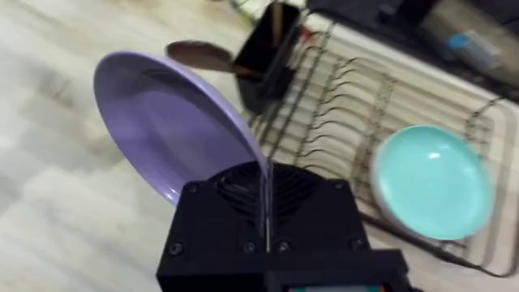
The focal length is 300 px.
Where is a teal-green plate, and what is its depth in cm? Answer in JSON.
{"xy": [436, 182], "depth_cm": 46.6}
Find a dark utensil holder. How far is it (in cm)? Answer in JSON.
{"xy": [263, 56], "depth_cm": 47.5}
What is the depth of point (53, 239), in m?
0.44
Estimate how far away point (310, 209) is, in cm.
14.3
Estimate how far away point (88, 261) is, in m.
0.43
